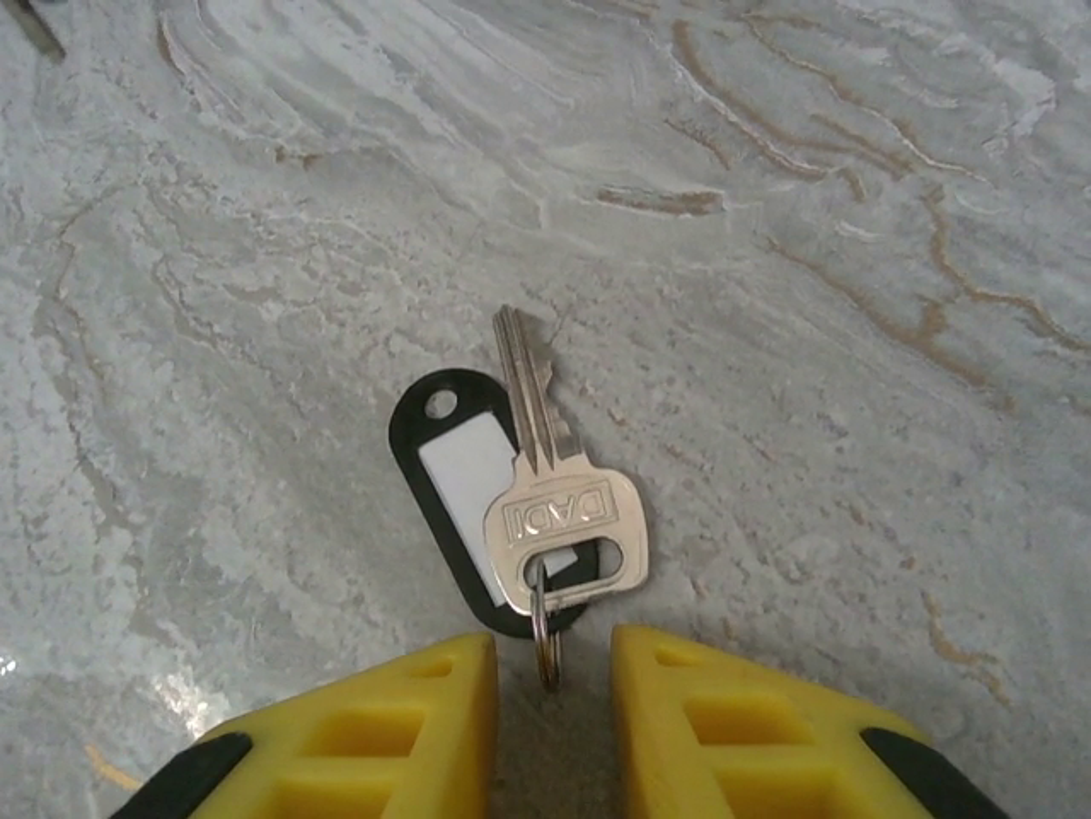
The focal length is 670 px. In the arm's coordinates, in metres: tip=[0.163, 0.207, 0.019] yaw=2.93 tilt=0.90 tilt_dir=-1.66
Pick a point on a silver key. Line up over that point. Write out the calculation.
Silver key: at (563, 504)
Where the gripper would land: (560, 665)
Gap right in the picture ≈ 0.001 m
Gap up in the picture ≈ 0.024 m
Picture right, in the arm's axes = (cos(yaw), sin(yaw)) = (cos(2.93), sin(2.93)) = (-0.978, 0.210)
Picture up, in the arm's axes = (-sin(yaw), cos(yaw)) = (-0.210, -0.978)
Move = gap right × picture right + gap up × picture up = 0.001 × (-0.978, 0.210) + 0.024 × (-0.210, -0.978) = (-0.006, -0.023) m
New position = tip + move = (0.163, 0.207) + (-0.006, -0.023) = (0.157, 0.184) m
Length of the move = √((-0.006)² + (-0.023)²) = 0.024 m
Lined up to begin with (within 0.02 m)? 0.024 ≥ 0.02, so no
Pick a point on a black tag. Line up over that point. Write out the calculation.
Black tag: at (449, 495)
Where the gripper would land: (560, 665)
Gap right in the picture ≈ -0.018 m
Gap up in the picture ≈ 0.027 m
Picture right, in the arm's axes = (cos(yaw), sin(yaw)) = (cos(2.93), sin(2.93)) = (-0.978, 0.210)
Picture up, in the arm's axes = (-sin(yaw), cos(yaw)) = (-0.210, -0.978)
Move = gap right × picture right + gap up × picture up = -0.018 × (-0.978, 0.210) + 0.027 × (-0.210, -0.978) = (0.012, -0.030) m
New position = tip + move = (0.163, 0.207) + (0.012, -0.030) = (0.175, 0.177) m
Length of the move = √(0.012² + (-0.030)²) = 0.032 m
Lined up to begin with (within 0.02 m)? 0.032 ≥ 0.02, so no
